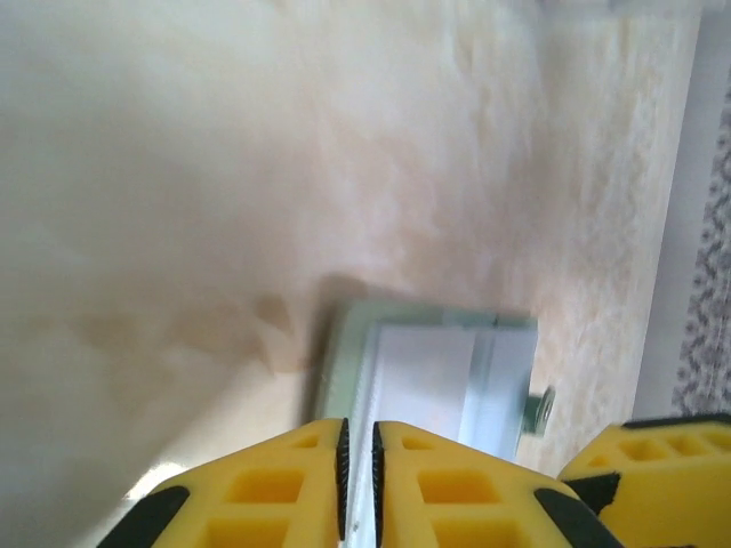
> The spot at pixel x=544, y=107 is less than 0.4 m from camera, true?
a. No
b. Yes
b
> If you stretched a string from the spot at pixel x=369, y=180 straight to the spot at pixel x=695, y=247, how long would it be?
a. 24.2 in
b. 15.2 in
a
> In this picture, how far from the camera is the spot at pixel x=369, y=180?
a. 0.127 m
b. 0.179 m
a
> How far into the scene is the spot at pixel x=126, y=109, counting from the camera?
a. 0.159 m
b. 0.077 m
b
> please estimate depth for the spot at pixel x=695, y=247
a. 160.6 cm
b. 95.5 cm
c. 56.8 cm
c
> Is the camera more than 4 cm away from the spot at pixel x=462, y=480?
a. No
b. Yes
b
